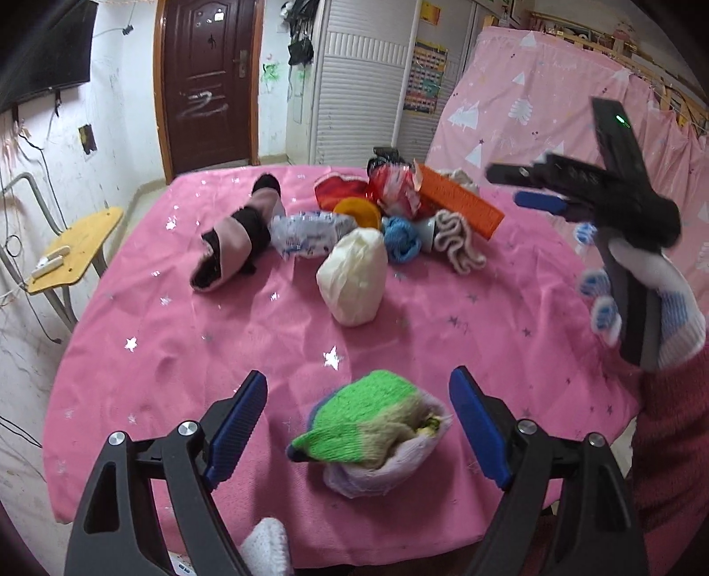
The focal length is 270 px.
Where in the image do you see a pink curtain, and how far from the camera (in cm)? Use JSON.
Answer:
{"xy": [554, 120], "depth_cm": 88.2}

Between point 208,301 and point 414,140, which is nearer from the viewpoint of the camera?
point 208,301

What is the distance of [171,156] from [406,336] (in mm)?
2614

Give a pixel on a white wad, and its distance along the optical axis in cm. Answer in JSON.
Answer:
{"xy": [352, 277], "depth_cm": 14.7}

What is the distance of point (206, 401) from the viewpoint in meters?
0.12

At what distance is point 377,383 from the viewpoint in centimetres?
11.0

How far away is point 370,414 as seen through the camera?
0.308 ft

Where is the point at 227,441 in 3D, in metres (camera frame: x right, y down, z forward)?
(-0.040, 0.044, 0.070)

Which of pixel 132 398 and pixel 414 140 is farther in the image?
pixel 414 140

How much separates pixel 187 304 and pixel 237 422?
118mm

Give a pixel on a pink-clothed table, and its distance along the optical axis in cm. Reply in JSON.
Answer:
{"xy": [248, 346], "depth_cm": 14.9}

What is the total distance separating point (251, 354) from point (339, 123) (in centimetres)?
204.6

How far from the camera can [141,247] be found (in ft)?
0.64

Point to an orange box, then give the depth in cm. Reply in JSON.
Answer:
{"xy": [461, 204], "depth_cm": 20.6}

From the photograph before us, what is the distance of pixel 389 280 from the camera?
20.2cm

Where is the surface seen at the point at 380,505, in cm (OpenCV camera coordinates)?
(1.1, 9.4, 10.0)

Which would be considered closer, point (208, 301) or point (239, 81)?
point (208, 301)

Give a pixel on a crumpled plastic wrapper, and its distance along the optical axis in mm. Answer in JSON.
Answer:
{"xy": [308, 233], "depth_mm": 164}

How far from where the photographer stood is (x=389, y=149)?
276 millimetres

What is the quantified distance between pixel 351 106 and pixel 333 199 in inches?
75.15

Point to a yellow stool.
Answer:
(73,248)

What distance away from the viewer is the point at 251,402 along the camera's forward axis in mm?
96

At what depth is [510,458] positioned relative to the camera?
60mm
